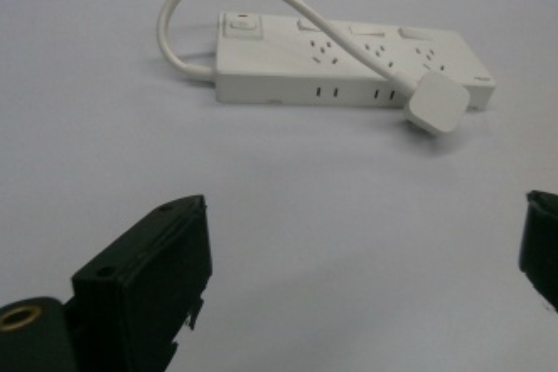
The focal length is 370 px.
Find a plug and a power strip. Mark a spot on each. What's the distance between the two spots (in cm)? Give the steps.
Plug: pixel (435, 108), depth ~ 24.2 cm
Power strip: pixel (284, 66), depth ~ 25.5 cm
Difference across the image ~ 10.7 cm
Depth difference = 25.5 - 24.2 = 1.3 cm
Total distance = sqrt(difference across the image**2 + depth difference**2) = sqrt(10.7**2 + 1.3**2) = 10.8 cm
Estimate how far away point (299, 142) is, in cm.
24.4
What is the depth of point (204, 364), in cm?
14.9
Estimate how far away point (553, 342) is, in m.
0.18
